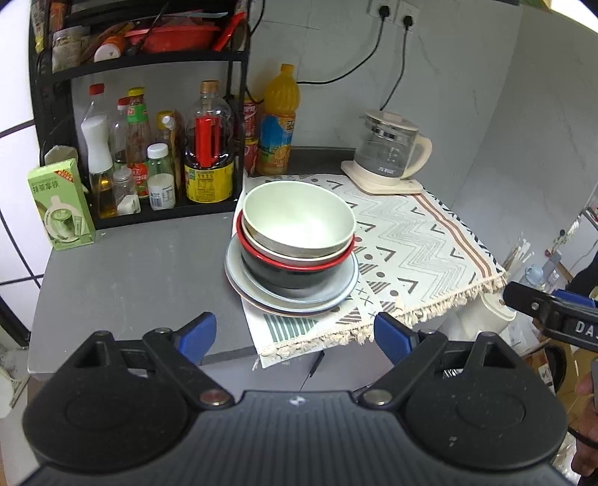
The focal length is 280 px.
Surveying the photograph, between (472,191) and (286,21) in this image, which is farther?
(472,191)

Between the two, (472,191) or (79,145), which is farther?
(472,191)

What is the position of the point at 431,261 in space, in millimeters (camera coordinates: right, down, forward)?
(278, 27, 525)

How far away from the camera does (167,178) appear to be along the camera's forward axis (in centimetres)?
47.1

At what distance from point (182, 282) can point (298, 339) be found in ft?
0.63

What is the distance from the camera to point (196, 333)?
0.358 ft

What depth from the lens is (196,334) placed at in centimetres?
11.0

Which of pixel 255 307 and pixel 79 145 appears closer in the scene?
pixel 255 307

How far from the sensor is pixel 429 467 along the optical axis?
0.04 m

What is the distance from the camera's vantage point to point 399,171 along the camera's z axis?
2.165ft

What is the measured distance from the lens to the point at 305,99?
635 mm

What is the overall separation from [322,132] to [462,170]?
30.81 inches

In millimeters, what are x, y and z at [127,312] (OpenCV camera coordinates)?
(-241, 91, 338)

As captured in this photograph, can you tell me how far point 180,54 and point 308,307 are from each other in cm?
42.3

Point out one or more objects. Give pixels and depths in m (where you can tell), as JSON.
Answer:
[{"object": "patterned mat", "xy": [411, 232], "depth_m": 0.584}, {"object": "green carton", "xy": [62, 204], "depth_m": 0.334}, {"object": "red-rimmed black bowl", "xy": [295, 275], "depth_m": 0.331}, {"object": "orange juice bottle", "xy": [279, 120], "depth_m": 0.564}, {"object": "glass kettle", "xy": [389, 153]}, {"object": "pale green bowl", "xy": [299, 221], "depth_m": 0.422}]

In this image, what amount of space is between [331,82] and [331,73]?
25mm

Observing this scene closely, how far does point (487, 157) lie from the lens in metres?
1.00

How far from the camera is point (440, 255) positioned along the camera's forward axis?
54.3 centimetres
